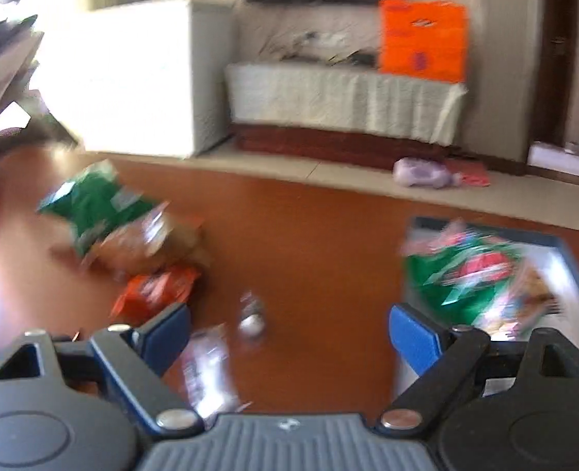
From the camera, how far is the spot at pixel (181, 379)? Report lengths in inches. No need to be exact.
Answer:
10in.
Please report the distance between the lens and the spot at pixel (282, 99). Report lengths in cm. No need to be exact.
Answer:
203cm.
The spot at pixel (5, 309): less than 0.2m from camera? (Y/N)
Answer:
N.
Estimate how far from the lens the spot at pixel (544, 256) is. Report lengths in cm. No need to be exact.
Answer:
37cm.
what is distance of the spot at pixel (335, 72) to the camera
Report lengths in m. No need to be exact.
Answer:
1.85m.
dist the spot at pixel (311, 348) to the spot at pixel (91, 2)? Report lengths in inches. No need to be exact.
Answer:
115in.
